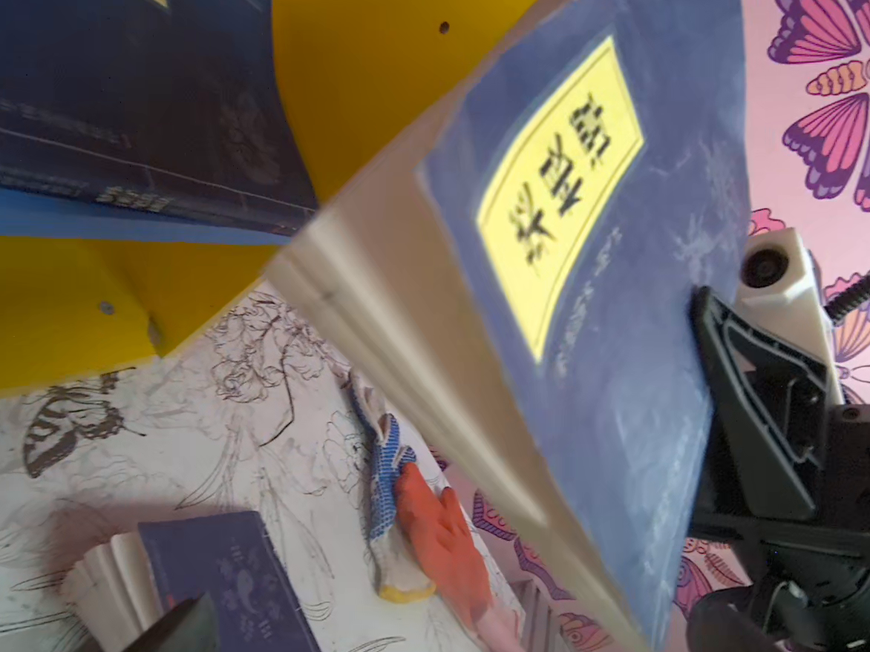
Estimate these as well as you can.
- Suppose I flip the picture like a mirror. Where does the top book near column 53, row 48 land relative to the orange glove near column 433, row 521: left or right?
- Right.
- If you spun the picture half a turn, which of the orange glove or the top book would sit higher in the frame?
- The orange glove.
- Would telling the robot to swing its gripper rightward in the camera frame send it toward it or away from it, with respect to the top book?
- Away from it.
- Suppose someone insists the orange glove is not closer to the camera than the top book. Are they wrong or right?
- Right.
- Switching sharp focus from the top book to the orange glove, should the focus distance move farther or nearer?
- Farther.
